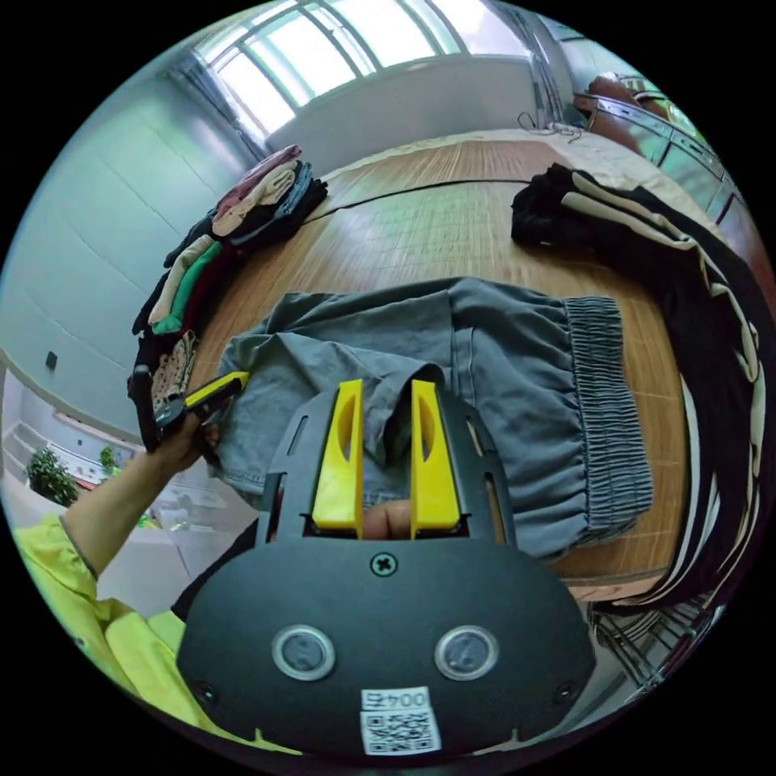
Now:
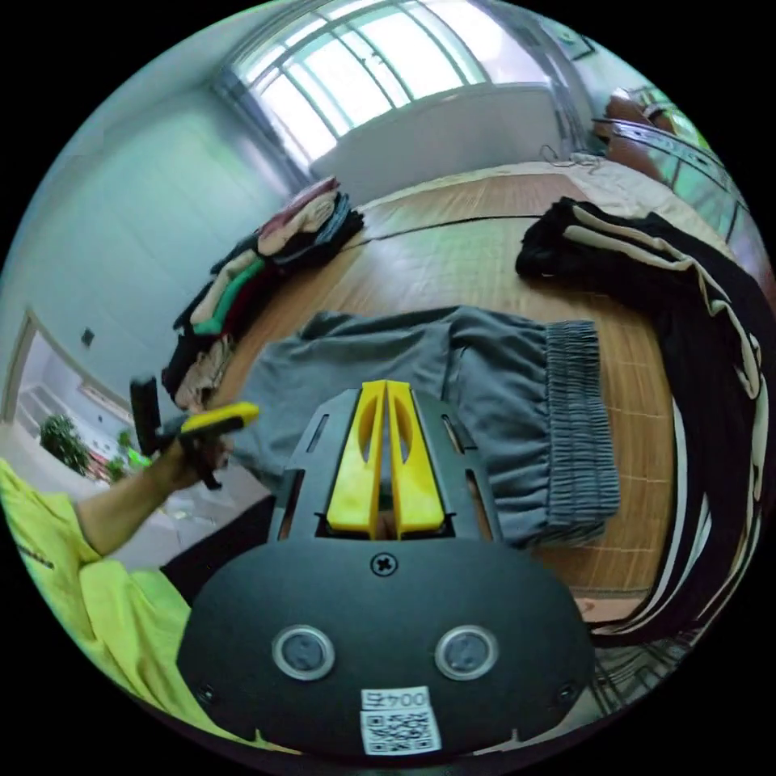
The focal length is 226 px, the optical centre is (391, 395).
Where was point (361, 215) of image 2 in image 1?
[325, 183]
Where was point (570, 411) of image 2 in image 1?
[599, 402]
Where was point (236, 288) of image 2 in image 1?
[192, 277]
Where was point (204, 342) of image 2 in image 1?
[165, 343]
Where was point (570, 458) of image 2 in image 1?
[605, 456]
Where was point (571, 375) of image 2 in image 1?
[597, 359]
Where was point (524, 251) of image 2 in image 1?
[519, 218]
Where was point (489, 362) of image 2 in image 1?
[504, 346]
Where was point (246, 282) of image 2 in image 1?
[203, 270]
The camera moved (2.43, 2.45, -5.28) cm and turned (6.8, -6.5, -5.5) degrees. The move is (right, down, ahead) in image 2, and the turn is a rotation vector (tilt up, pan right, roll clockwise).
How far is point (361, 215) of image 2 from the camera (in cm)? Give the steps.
Match in image 1: (325, 183)
Lens distortion: too large to triangulate
Estimated depth: about 90.5 cm
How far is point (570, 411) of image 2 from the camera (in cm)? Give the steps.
Match in image 1: (599, 402)
Lens distortion: too large to triangulate
Estimated depth: about 17.5 cm
